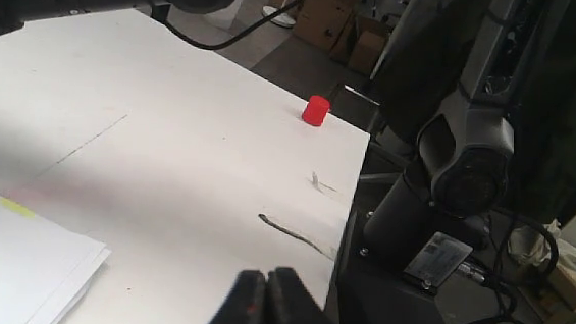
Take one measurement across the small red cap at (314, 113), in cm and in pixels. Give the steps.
Real size ≈ 4.2 cm
Edge pixels: (310, 124), (322, 98)
Apparent size = √((322 − 310)² + (124 − 98)²) = 29 px
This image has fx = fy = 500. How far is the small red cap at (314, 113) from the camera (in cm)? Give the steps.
Depth = focal length × real size ÷ apparent size = 500 × 4.2 ÷ 29 = 72.4 cm
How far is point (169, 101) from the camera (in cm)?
65.1
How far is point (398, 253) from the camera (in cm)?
51.1
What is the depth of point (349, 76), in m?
3.275
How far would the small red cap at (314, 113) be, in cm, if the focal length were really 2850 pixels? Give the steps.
Depth = focal length × real size ÷ apparent size = 2850 × 4.2 ÷ 29 = 412.8 cm
